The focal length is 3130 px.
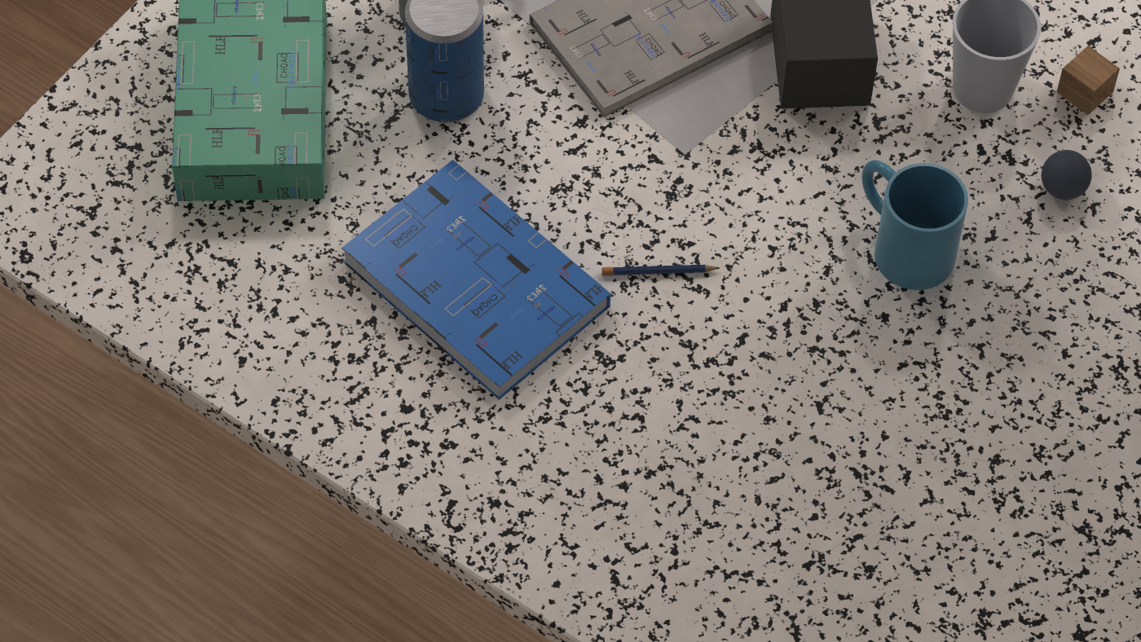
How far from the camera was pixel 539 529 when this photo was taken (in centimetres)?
250.9

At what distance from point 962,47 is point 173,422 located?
1260 mm

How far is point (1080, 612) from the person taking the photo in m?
2.477

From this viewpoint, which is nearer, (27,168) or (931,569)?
(931,569)

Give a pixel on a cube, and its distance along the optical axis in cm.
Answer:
(1088, 80), 271.1 cm

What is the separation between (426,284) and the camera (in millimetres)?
2605

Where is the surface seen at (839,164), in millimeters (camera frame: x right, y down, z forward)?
(232, -136, 2703)

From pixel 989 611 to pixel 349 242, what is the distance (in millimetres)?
614

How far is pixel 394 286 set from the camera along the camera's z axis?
260.4 centimetres

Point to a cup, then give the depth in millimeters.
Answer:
(991, 50), 2743 millimeters

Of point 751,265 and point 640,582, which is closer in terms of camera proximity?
point 640,582

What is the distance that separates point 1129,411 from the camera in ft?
8.452

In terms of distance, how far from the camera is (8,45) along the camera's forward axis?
12.674ft

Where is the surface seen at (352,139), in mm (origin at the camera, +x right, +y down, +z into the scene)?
(-189, -157, 2709)

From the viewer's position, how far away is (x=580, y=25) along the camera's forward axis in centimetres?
276.1

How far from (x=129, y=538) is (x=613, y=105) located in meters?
1.037

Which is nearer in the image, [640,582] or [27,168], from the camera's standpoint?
[640,582]

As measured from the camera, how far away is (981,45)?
2739mm

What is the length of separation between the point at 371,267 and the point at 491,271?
0.100 metres
